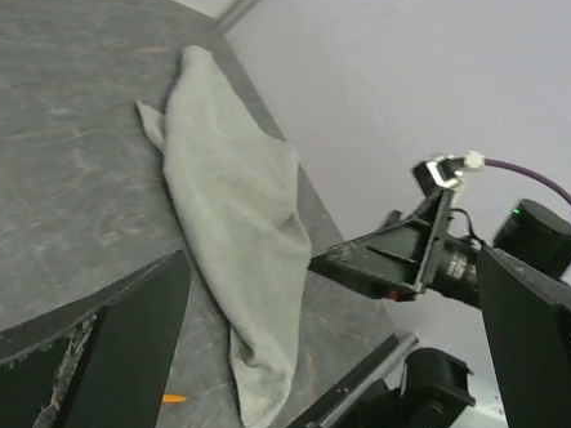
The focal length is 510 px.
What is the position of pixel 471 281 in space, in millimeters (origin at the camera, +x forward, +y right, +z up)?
(469, 177, -65)

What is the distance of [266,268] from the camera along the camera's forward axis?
0.675 m

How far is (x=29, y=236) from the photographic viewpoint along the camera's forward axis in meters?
0.442

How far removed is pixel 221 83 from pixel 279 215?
26.0cm

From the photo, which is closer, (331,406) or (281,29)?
(331,406)

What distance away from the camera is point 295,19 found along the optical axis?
0.985m

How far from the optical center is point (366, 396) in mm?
676

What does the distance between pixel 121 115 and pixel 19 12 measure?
15.1 centimetres

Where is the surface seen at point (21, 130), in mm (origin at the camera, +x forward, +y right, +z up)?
(495, -246, 78)

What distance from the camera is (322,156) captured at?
38.21 inches

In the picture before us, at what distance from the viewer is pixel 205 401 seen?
1.587 feet

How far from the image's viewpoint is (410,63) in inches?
34.47

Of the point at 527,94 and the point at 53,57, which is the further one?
the point at 527,94

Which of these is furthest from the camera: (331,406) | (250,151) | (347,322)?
(250,151)

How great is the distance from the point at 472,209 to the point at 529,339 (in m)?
0.779

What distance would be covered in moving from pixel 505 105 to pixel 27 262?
2.332 feet

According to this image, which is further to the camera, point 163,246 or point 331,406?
point 331,406

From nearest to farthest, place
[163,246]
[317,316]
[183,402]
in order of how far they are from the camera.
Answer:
1. [183,402]
2. [163,246]
3. [317,316]

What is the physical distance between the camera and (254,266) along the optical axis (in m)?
0.657

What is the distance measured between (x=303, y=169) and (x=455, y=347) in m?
0.423

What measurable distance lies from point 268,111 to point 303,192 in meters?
0.192

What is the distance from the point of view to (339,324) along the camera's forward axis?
736 millimetres

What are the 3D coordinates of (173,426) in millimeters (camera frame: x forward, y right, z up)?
(445, -95, -181)
